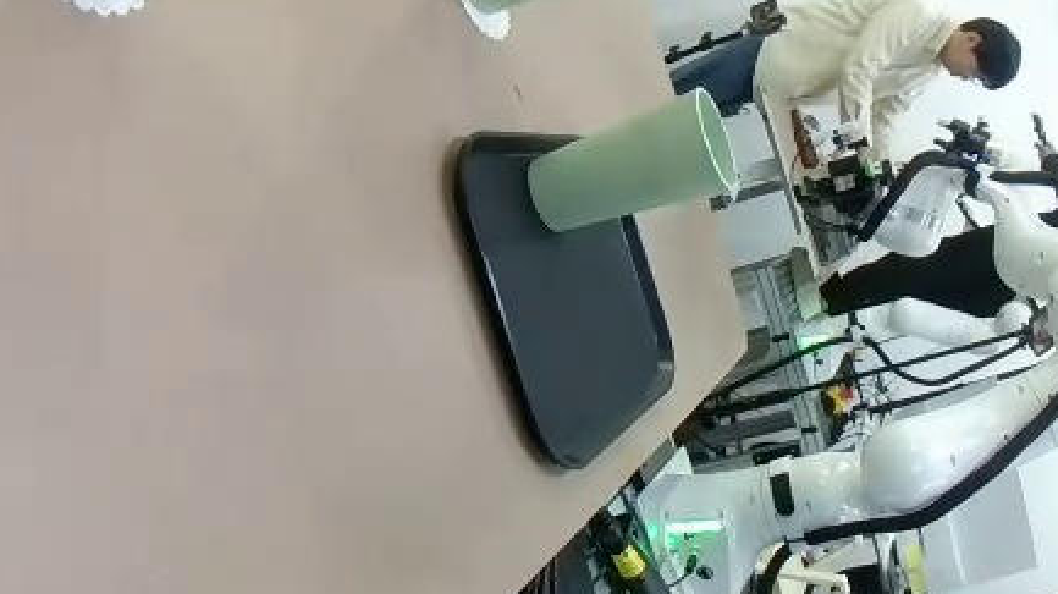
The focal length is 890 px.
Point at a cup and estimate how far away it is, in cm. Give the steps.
Location: (663, 157)
Opposite edges: (620, 122), (640, 211)
Apparent size = √((640 - 620)² + (211 - 122)²) = 91 px
Actual size ≈ 7.1 cm
Distance = focal length · actual size / apparent size = 890 · 7.1 / 91 = 69.4 cm
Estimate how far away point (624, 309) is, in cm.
90.4
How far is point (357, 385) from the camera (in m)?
0.474
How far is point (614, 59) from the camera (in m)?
1.138
